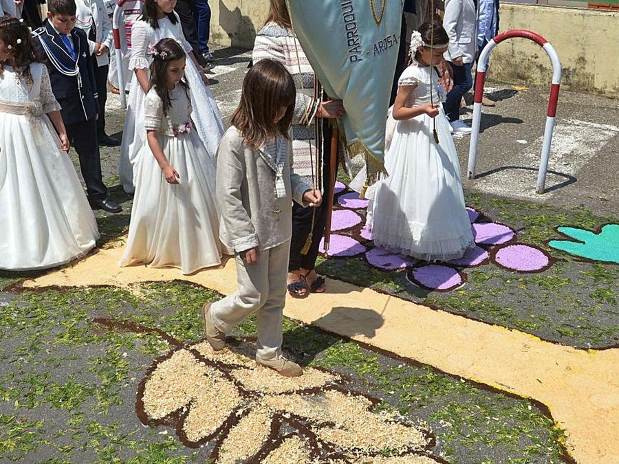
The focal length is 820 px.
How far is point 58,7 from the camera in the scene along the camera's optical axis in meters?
6.34

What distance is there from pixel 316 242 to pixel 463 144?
387 cm

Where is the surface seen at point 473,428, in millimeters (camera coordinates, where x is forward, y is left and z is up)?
(4225, -839, -1008)

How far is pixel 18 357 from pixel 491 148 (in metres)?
5.65

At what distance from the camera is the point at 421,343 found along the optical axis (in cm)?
503

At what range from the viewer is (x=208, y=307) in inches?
189

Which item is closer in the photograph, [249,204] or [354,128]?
[249,204]

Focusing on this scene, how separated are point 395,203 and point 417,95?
804 millimetres

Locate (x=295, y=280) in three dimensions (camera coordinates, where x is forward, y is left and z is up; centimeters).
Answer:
(567, 10, -34)

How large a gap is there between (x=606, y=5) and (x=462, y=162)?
3586 mm

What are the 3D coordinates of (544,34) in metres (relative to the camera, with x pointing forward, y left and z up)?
(10.68, -3.03, 2.55)

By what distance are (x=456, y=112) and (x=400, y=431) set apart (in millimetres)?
5877

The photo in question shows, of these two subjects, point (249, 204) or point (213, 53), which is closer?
point (249, 204)

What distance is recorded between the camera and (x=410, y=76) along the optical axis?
5.82m

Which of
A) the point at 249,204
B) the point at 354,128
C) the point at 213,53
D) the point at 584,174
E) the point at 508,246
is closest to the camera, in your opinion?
the point at 249,204

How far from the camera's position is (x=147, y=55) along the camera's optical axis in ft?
22.3

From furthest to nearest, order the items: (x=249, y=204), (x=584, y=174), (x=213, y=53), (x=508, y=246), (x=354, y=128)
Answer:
(x=213, y=53), (x=584, y=174), (x=508, y=246), (x=354, y=128), (x=249, y=204)

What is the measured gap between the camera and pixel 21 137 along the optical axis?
5920 mm

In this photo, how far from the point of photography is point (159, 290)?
18.8 feet

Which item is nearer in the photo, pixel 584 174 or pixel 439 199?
pixel 439 199

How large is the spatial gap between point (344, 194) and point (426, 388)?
126 inches

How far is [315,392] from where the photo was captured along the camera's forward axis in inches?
177

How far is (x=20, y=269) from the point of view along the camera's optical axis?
587cm
